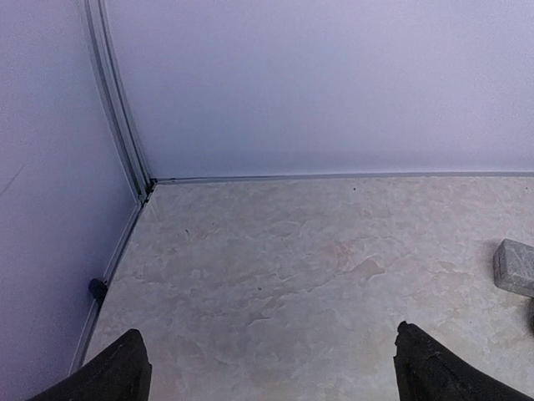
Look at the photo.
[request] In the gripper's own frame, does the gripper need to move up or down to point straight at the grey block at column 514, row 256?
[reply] Down.
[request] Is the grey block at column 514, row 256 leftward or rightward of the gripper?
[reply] Right.
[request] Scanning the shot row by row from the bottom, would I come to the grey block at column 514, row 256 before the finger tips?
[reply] No.
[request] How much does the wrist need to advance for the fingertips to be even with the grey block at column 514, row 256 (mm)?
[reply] 159 mm.
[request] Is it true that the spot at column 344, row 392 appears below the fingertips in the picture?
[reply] Yes.
